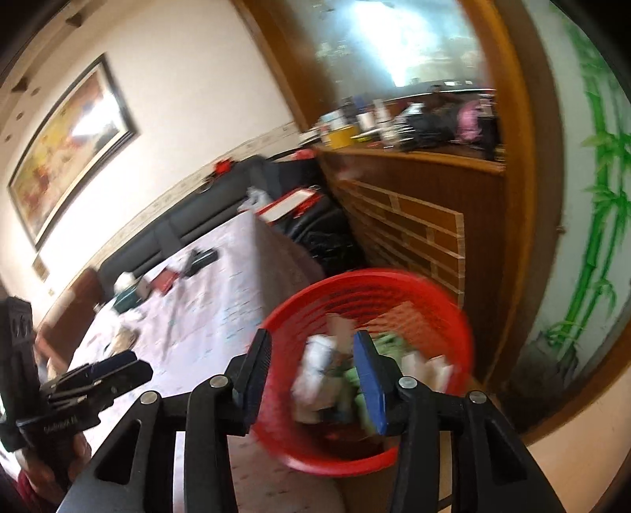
The distance between the lens and the basket near <394, 284> is 246 mm.
The camera sees point <382, 391> at a depth of 72 mm.
Between point <292, 307> and the basket near <394, 284>, the distance is 116 mm.
The distance from the camera to point <252, 122> comes out to 1503 mm.
Seen from the camera, point <283, 143> lies at a depth of 1625 mm.
The z-distance from the camera to point <312, 307> is 280 mm.
Point <312, 307> and point <382, 391> sit about 210 mm from each other.
Point <246, 183> lies at roughly 1507 mm from the camera.
